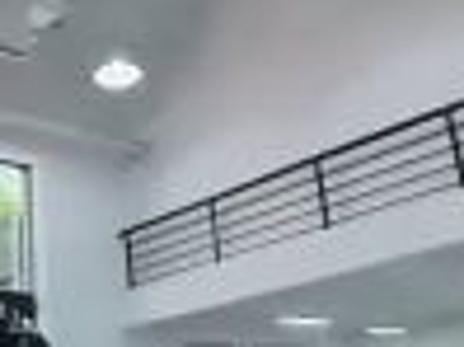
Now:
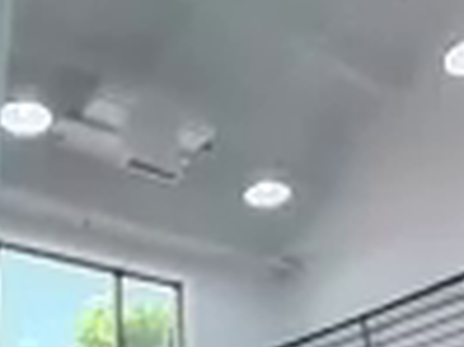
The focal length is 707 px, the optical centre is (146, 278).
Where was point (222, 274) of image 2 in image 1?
[71, 157]
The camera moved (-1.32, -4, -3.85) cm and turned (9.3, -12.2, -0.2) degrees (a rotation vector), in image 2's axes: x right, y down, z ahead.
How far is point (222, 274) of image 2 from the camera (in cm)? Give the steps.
Same point in image 1: (71, 157)
Lens distortion: small
Corrected for the turn = (71, 157) rotated by (-9.3, 12.2, 0.2) degrees = (223, 273)
Disparity in x = 223 - 222 = 1 px, too small to triangulate
Depth ≈ 884.9 cm
